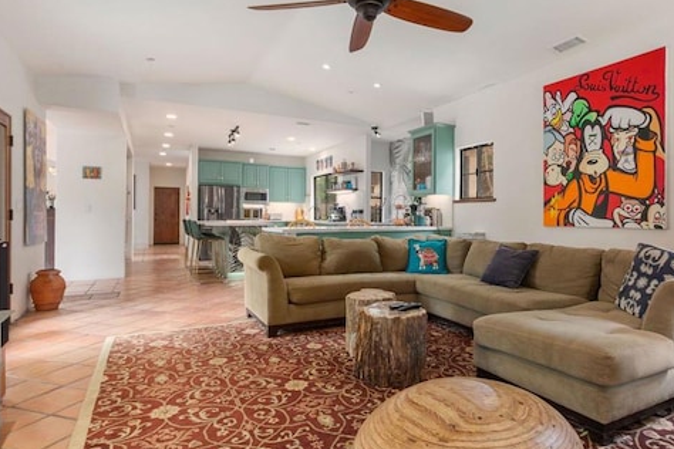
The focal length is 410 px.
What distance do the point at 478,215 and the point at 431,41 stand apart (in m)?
2.24

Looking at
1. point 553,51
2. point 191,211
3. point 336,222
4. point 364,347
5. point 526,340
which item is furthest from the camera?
point 191,211

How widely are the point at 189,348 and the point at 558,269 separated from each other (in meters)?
3.07

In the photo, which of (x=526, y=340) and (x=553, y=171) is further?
(x=553, y=171)

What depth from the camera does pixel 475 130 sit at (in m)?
5.33

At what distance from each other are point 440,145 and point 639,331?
406cm

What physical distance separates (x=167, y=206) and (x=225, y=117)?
27.2 feet

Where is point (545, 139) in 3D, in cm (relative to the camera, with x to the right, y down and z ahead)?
(227, -92, 427)

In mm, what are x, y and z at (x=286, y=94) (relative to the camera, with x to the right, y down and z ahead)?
(-786, -2102, 6800)

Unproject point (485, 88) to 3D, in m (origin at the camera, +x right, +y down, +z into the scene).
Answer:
(1.91, -1.74, 5.10)

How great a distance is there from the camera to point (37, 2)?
3.49 metres

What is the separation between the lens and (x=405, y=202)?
7490mm

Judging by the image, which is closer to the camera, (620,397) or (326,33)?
(620,397)

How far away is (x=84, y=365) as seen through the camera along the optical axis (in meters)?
3.12

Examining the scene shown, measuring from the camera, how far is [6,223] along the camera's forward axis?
4276mm

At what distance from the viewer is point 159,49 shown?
15.6 ft

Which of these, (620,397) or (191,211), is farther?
(191,211)

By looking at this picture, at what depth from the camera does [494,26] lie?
12.5 ft

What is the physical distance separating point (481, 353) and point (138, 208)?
1231cm

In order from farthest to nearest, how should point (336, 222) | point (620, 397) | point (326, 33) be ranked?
point (336, 222) → point (326, 33) → point (620, 397)

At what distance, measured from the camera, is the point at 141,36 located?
4369 mm

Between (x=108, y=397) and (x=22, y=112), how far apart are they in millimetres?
3556

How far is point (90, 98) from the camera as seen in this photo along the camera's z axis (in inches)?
214
